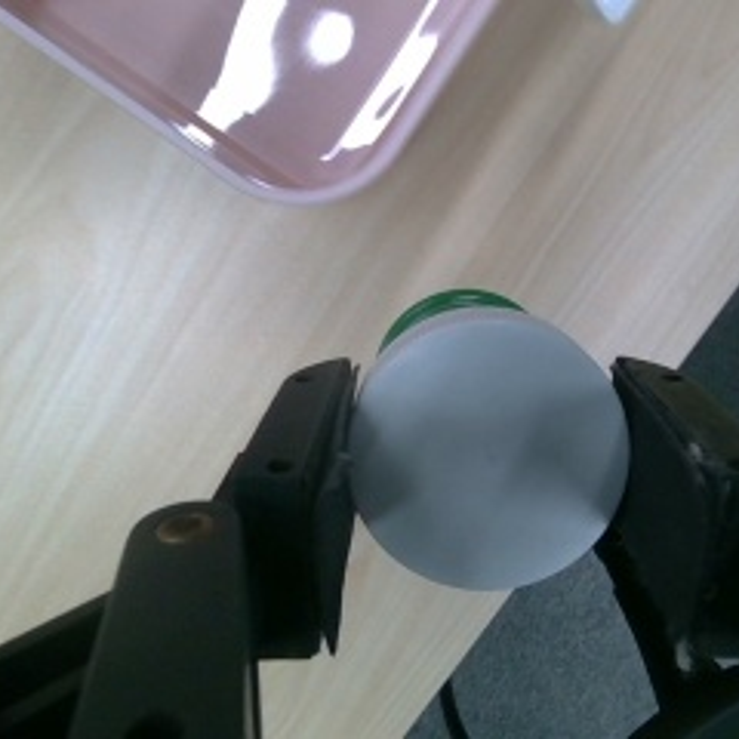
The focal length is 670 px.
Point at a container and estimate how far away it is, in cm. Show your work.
Position in the image: (481, 463)
Endpoints: (365, 376), (606, 524)
Apparent size = sqrt((606 - 365)^2 + (524 - 376)^2) = 283 px
Actual size ≈ 4.0 cm
Depth = focal length * actual size / apparent size = 670 * 4.0 / 283 = 9.5 cm
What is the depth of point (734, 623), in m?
0.076
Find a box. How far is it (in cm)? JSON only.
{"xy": [275, 106], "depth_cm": 25.6}
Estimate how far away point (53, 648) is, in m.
0.064
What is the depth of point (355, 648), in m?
0.321
